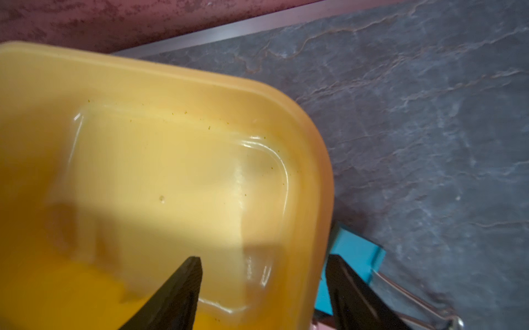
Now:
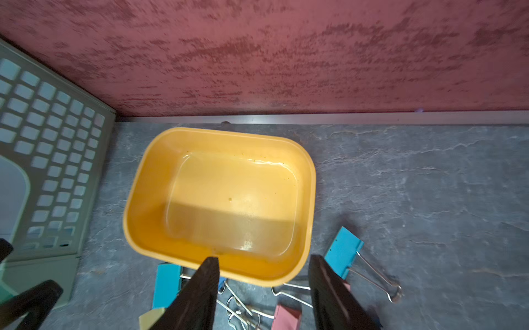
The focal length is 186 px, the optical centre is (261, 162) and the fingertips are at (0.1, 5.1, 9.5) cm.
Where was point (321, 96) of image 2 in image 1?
out of view
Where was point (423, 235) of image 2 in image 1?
[497, 211]
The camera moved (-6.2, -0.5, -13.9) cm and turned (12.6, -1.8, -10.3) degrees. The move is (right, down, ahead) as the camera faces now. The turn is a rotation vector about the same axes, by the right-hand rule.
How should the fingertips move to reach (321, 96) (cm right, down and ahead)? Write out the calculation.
Match in image 1: out of view, so can't triangulate
Depth by eye ≈ 29.0 cm
Right of the camera ≈ 9.5 cm
Down from the camera ≈ -9.7 cm
Offset = (right, down, depth) − fingertips = (9.5, -9.7, 29.0) − (0.1, 5.1, 9.5) = (9.4, -14.8, 19.5) cm
Between the fingers? no
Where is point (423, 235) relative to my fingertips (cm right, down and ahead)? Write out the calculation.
Match in image 1: (497, 211)
Lens distortion: small
Corrected for the turn = (497, 211) rotated by (-12.6, 1.8, 10.3) degrees = (525, 313)
Parallax in x = 525 − 423 = 102 px
Pixels from centre = 525 − 261 = 264 px
Depth = (focal length × move right − pixels from centre × move ahead) ÷ parallax = (186 × (-6.2) − 264 × (-13.9)) ÷ 102 = (-1153.2 − (-3669.6)) ÷ 102 = 2516.4 ÷ 102 = 24.7 cm
Right of the camera ≈ 21.7 cm
Down from the camera ≈ 9.1 cm
Offset = (right, down, depth) − fingertips = (21.7, 9.1, 24.7) − (0.1, 5.1, 9.5) = (21.6, 4.0, 15.2) cm
Between the fingers? no
